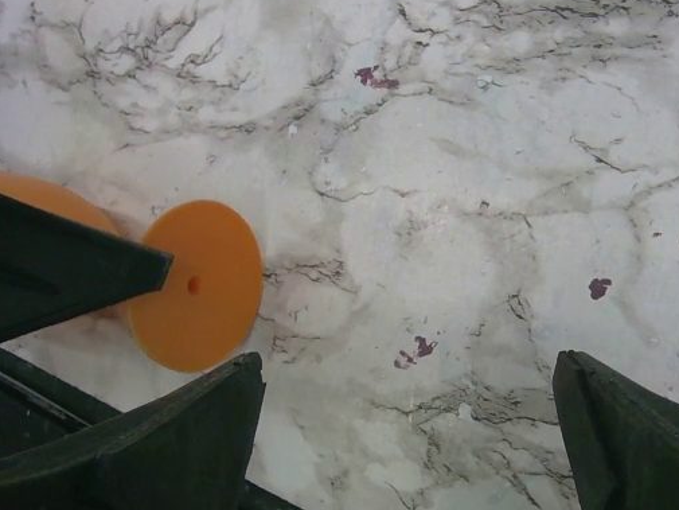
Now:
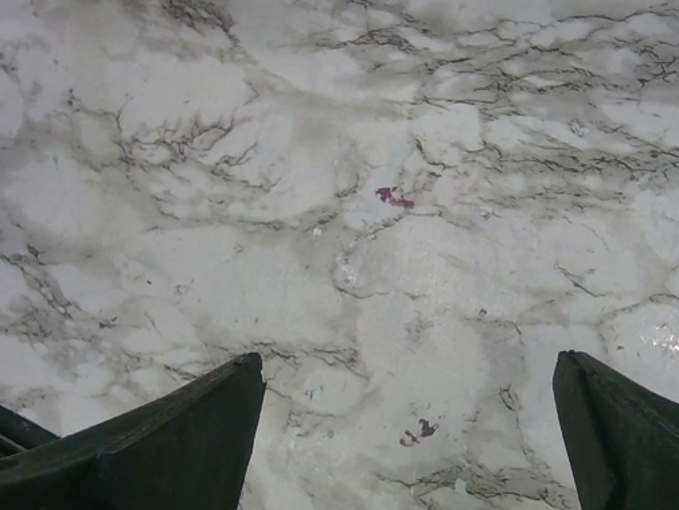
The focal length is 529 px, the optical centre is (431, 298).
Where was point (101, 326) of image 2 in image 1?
hidden
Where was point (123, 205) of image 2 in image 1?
[93, 124]
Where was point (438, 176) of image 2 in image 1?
[426, 46]
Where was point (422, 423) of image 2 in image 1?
[419, 340]
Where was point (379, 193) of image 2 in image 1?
[359, 75]
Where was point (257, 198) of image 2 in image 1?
[227, 99]
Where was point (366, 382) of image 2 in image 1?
[354, 298]
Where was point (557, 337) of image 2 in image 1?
[576, 228]
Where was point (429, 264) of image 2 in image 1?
[419, 153]
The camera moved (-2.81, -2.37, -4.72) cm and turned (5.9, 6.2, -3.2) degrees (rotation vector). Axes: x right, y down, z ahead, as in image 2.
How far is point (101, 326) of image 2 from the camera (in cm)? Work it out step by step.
In image 1: hidden, so can't triangulate
Depth ≈ 33.9 cm
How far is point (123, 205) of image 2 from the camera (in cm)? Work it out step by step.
In image 1: (93, 124)
Lens distortion: small
Corrected for the turn = (93, 124) rotated by (-5.9, -6.2, 3.2) degrees = (28, 151)
Parallax in x = 28 - 123 = -95 px
Pixels from centre = 28 - 431 = -403 px
Depth = (focal length · move right - pixels from centre · move ahead) / parallax = (529 · (-2.81) - (-403) · (-4.72)) / (-95) = (-1486.49 - 1902.16) / (-95) = -3388.65 / (-95) = 35.7 cm
